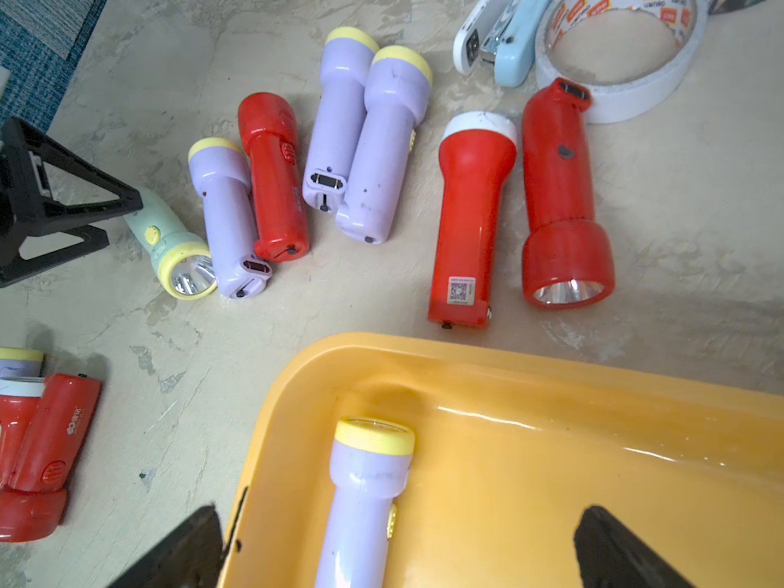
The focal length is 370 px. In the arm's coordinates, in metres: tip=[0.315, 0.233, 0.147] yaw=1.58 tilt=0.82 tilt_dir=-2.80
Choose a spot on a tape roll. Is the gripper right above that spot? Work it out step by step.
Tape roll: pixel (620, 101)
Spot straight below the gripper: (476, 486)
Offset right in the picture ≈ 0.100 m
Offset up in the picture ≈ 0.205 m
Picture right, in the arm's axes = (cos(yaw), sin(yaw)) = (cos(1.58), sin(1.58)) = (-0.009, 1.000)
Picture up, in the arm's axes = (-sin(yaw), cos(yaw)) = (-1.000, -0.009)
Move = offset right · picture right + offset up · picture up = 0.100 · (-0.009, 1.000) + 0.205 · (-1.000, -0.009) = (-0.206, 0.098) m
Goal = tip + move = (0.315, 0.233) + (-0.206, 0.098) = (0.109, 0.331) m
Length of the move = √((-0.206)² + 0.098²) = 0.228 m
Lined up (within 0.02 m)? 0.228 ≥ 0.02, so no
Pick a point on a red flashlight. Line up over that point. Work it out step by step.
Red flashlight: pixel (568, 264)
Spot straight below the gripper: (476, 486)
Offset right in the picture ≈ 0.059 m
Offset up in the picture ≈ 0.103 m
Picture right, in the arm's axes = (cos(yaw), sin(yaw)) = (cos(1.58), sin(1.58)) = (-0.009, 1.000)
Picture up, in the arm's axes = (-sin(yaw), cos(yaw)) = (-1.000, -0.009)
Move = offset right · picture right + offset up · picture up = 0.059 · (-0.009, 1.000) + 0.103 · (-1.000, -0.009) = (-0.104, 0.058) m
Goal = tip + move = (0.315, 0.233) + (-0.104, 0.058) = (0.211, 0.291) m
Length of the move = √((-0.104)² + 0.058²) = 0.119 m
Lined up already (within 0.02 m)? 0.119 ≥ 0.02, so no
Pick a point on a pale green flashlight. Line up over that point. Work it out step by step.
Pale green flashlight: pixel (179, 253)
Spot straight below the gripper: (476, 486)
Offset right in the picture ≈ -0.210 m
Offset up in the picture ≈ 0.152 m
Picture right, in the arm's axes = (cos(yaw), sin(yaw)) = (cos(1.58), sin(1.58)) = (-0.009, 1.000)
Picture up, in the arm's axes = (-sin(yaw), cos(yaw)) = (-1.000, -0.009)
Move = offset right · picture right + offset up · picture up = -0.210 · (-0.009, 1.000) + 0.152 · (-1.000, -0.009) = (-0.150, -0.211) m
Goal = tip + move = (0.315, 0.233) + (-0.150, -0.211) = (0.165, 0.022) m
Length of the move = √((-0.150)² + (-0.211)²) = 0.259 m
Lined up already (within 0.02 m)? 0.259 ≥ 0.02, so no
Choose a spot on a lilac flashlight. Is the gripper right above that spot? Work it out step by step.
Lilac flashlight: pixel (398, 89)
Spot straight below the gripper: (476, 486)
Offset right in the picture ≈ -0.033 m
Offset up in the picture ≈ 0.235 m
Picture right, in the arm's axes = (cos(yaw), sin(yaw)) = (cos(1.58), sin(1.58)) = (-0.009, 1.000)
Picture up, in the arm's axes = (-sin(yaw), cos(yaw)) = (-1.000, -0.009)
Move = offset right · picture right + offset up · picture up = -0.033 · (-0.009, 1.000) + 0.235 · (-1.000, -0.009) = (-0.235, -0.035) m
Goal = tip + move = (0.315, 0.233) + (-0.235, -0.035) = (0.080, 0.198) m
Length of the move = √((-0.235)² + (-0.035)²) = 0.238 m
Lined up (within 0.02 m)? 0.238 ≥ 0.02, so no
